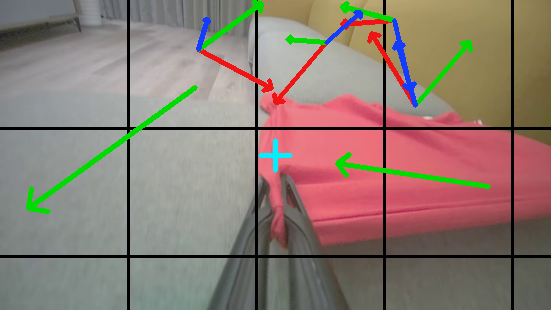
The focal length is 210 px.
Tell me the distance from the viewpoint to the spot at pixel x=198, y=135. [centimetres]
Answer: 21.2 centimetres
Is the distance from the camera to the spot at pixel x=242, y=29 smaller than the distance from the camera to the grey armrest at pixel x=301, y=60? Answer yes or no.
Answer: No
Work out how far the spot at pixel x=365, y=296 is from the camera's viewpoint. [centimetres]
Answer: 11.3 centimetres
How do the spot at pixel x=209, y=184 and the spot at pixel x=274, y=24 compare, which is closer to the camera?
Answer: The spot at pixel x=209, y=184
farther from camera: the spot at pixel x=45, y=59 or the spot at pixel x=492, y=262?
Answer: The spot at pixel x=45, y=59
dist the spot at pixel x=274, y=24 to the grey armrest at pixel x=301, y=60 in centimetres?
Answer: 106.1 centimetres
